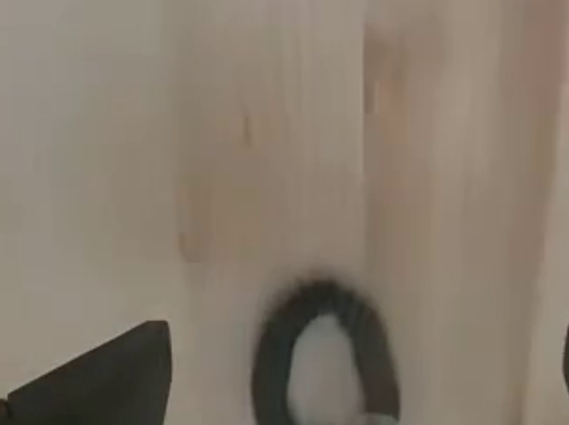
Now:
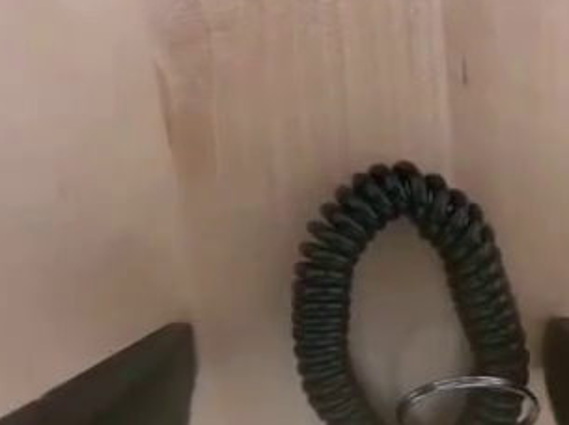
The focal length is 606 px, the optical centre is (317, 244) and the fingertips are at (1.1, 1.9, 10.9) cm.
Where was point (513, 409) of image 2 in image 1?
out of view
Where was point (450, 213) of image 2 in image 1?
[360, 313]
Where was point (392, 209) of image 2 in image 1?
[322, 309]
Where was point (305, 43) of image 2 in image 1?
[276, 196]
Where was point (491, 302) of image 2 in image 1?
[380, 370]
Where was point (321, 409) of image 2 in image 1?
out of view
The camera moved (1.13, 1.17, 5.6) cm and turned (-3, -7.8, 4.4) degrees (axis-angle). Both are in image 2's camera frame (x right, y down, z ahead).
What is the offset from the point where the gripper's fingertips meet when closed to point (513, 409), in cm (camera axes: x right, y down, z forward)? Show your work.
Same point in image 1: out of view, so can't triangulate
Depth by eye ≈ 10.4 cm
Right of the camera = (x − centre x) × depth / focal length = (513 − 317) × 10.4 / 606 = 3.4 cm
Down from the camera = (y − centre y) × depth / focal length = (409 − 244) × 10.4 / 606 = 2.8 cm
Offset = (right, down, depth) − fingertips = (3.4, 2.8, 10.4) − (1.1, 1.9, 10.9) = (2.3, 0.9, -0.5) cm
Would the fingertips close on that exact spot? maybe
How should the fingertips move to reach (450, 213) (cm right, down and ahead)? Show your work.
Same point in image 1: (360, 313)
Lens distortion: small
Corrected for the turn = (360, 313) rotated by (3, 7.8, -4.4) degrees = (448, 275)
Shift in y = 275 − 213 = 62 px
Pixels from centre = 275 − 244 = 31 px
Depth = (focal length × move down − pixels from centre × move ahead) / shift = (606 × 1.17 − 31 × 5.6) / 62 = (709.02 − 173.6) / 62 = 535.42 / 62 = 8.6 cm
Right of the camera = (x − centre x) × depth / focal length = (450 − 317) × 8.6 / 606 = 1.9 cm
Down from the camera = (y − centre y) × depth / focal length = (213 − 244) × 8.6 / 606 = -0.4 cm
Offset = (right, down, depth) − fingertips = (1.9, -0.4, 8.6) − (1.1, 1.9, 10.9) = (0.8, -2.3, -2.3) cm
Would the fingertips close on that exact spot? no
